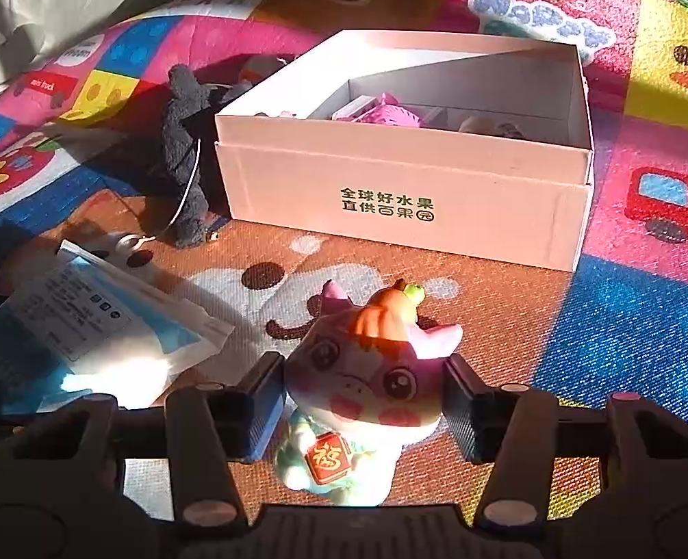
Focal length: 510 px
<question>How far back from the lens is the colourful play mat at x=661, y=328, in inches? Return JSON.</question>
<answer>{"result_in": 8.1}</answer>
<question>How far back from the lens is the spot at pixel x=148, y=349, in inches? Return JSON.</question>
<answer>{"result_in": 7.2}</answer>
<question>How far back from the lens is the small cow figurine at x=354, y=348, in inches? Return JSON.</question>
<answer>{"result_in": 5.1}</answer>
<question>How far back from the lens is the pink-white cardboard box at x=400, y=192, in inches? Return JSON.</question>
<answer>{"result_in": 9.7}</answer>
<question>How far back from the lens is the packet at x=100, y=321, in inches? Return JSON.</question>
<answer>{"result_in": 7.1}</answer>
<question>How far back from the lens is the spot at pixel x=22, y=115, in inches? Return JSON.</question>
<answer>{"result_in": 22.2}</answer>
